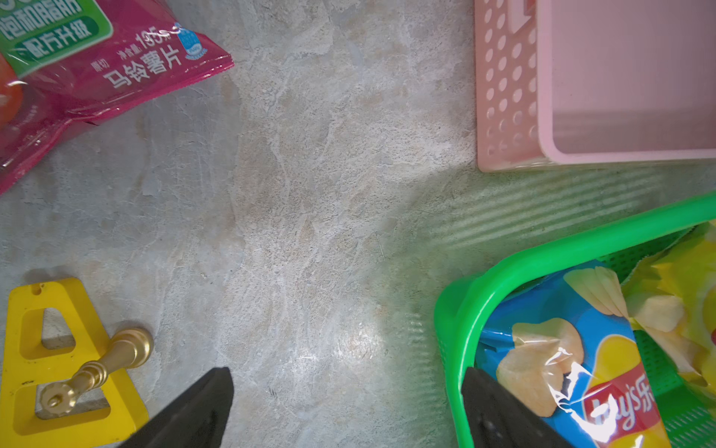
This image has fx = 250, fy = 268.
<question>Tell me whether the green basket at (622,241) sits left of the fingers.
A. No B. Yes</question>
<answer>A</answer>
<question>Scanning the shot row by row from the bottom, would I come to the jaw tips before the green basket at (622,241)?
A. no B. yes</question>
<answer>B</answer>
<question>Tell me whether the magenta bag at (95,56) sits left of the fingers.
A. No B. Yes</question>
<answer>B</answer>
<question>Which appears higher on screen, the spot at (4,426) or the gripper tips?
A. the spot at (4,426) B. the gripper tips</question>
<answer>B</answer>
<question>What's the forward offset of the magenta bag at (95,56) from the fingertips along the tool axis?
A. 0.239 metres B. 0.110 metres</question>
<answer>B</answer>
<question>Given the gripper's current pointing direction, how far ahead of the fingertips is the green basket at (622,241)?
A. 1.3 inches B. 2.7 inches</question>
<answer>B</answer>
